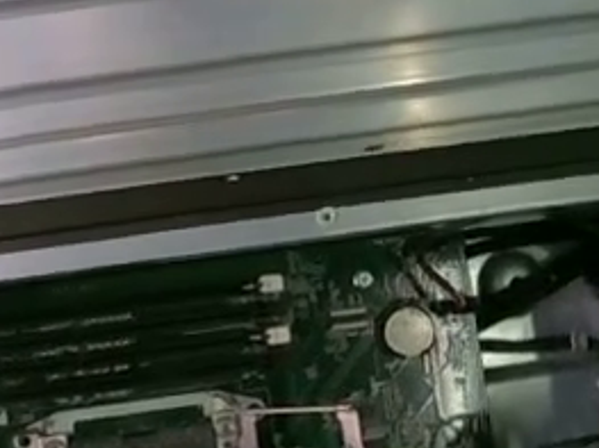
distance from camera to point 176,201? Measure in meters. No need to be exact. 0.22 metres
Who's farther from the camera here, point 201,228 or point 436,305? point 436,305
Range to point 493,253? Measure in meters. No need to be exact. 0.41 metres
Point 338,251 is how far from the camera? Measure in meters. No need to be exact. 0.38 metres
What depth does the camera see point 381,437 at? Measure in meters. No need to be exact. 0.37 metres
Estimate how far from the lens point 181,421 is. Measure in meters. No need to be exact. 0.36 metres
